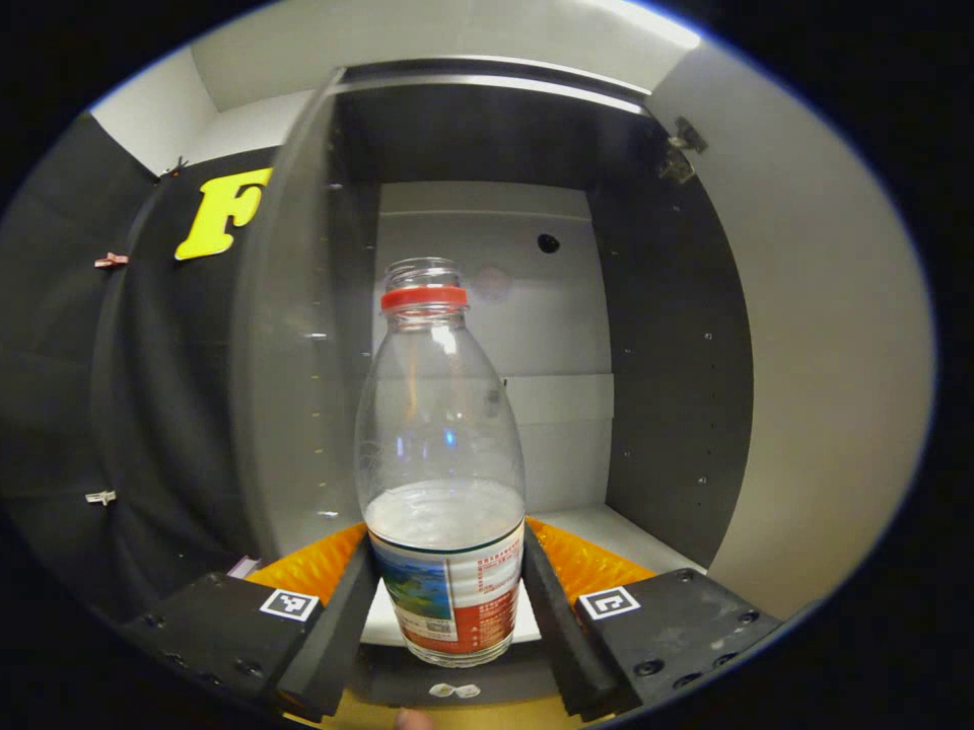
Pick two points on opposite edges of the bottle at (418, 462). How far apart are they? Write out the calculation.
Real size ≈ 5.7 cm
Edges: (356, 462), (523, 462)
Size in pixels = 523 − 356 = 167 px
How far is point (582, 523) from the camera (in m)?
0.387
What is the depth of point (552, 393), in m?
0.445
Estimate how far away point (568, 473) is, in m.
0.445
